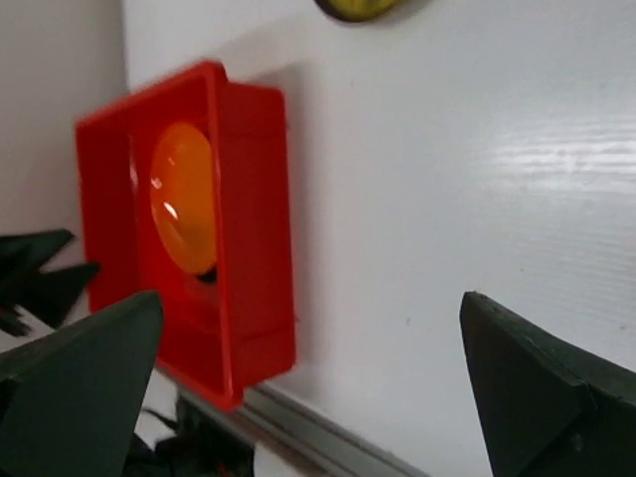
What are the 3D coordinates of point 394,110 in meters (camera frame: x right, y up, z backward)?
(0.053, 0.088, -0.360)

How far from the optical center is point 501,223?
0.303 meters

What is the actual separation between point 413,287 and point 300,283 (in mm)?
136

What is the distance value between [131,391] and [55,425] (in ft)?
0.116

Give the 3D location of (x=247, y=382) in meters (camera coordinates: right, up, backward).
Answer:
(-0.060, -0.122, -0.446)

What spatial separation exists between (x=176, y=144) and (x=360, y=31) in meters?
0.236

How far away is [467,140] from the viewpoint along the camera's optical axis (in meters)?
0.315

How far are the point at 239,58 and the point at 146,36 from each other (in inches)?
9.94

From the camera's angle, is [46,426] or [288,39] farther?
[288,39]

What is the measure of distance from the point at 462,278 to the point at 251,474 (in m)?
0.377

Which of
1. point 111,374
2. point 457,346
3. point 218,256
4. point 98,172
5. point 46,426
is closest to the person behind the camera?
point 46,426

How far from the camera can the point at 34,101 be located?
758 mm

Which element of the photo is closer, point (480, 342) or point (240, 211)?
point (480, 342)

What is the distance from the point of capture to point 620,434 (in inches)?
2.63

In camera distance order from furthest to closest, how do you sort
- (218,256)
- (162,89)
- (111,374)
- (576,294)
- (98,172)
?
(98,172), (162,89), (218,256), (576,294), (111,374)

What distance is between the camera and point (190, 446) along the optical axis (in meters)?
0.615

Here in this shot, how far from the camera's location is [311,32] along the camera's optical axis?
0.422m

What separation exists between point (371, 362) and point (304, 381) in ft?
0.332

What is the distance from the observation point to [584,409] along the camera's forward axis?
7.6 centimetres

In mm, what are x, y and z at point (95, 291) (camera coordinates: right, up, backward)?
(-321, -76, -763)

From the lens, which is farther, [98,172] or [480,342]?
[98,172]

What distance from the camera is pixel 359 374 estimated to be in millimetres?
421

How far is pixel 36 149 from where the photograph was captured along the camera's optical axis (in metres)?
0.766
